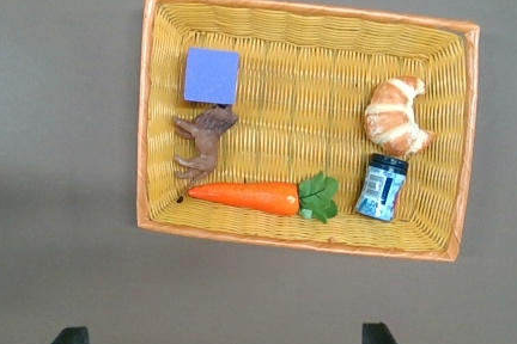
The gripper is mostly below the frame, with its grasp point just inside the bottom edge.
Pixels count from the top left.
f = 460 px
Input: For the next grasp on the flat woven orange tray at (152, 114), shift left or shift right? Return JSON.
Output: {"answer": "left"}
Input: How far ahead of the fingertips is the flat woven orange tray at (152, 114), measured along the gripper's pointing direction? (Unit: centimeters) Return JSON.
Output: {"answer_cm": 39.7}
